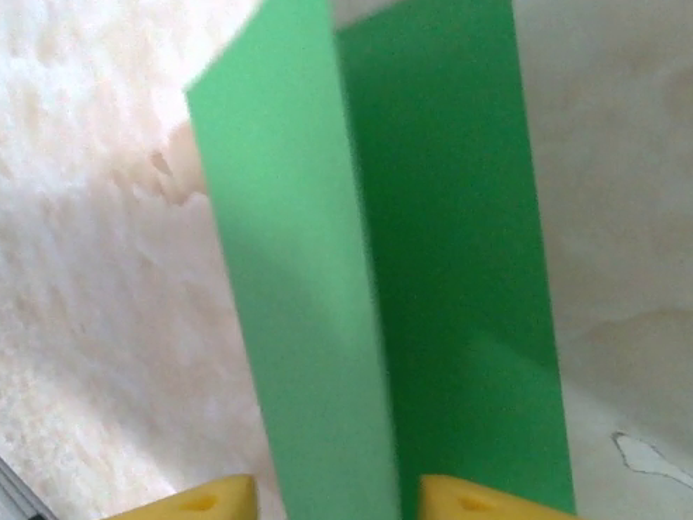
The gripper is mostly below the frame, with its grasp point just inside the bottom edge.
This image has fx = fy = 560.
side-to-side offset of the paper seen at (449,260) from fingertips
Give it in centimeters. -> 2.5 centimetres right
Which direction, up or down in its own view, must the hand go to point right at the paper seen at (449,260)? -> up
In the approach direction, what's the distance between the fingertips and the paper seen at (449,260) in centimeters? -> approx. 4.7 centimetres
